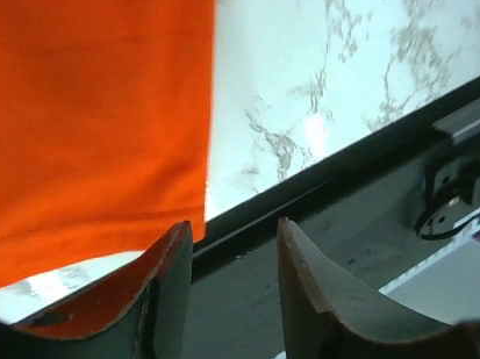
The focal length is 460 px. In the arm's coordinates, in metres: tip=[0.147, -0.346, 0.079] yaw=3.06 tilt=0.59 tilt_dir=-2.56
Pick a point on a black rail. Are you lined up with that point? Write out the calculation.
Black rail: pixel (370, 139)
Going straight down, the gripper lands at: (155, 142)
Offset right in the picture ≈ 0.141 m
Offset up in the picture ≈ -0.036 m
Picture right, in the arm's axes = (cos(yaw), sin(yaw)) = (cos(3.06), sin(3.06)) = (-0.997, 0.082)
Picture up, in the arm's axes = (-sin(yaw), cos(yaw)) = (-0.082, -0.997)
Move = offset right × picture right + offset up × picture up = 0.141 × (-0.997, 0.082) + (-0.036) × (-0.082, -0.997) = (-0.138, 0.047) m
Goal = tip + move = (0.147, -0.346) + (-0.138, 0.047) = (0.009, -0.299) m
Distance to move = √((-0.138)² + 0.047²) = 0.146 m
Lined up (within 0.02 m)? 0.146 ≥ 0.02, so no
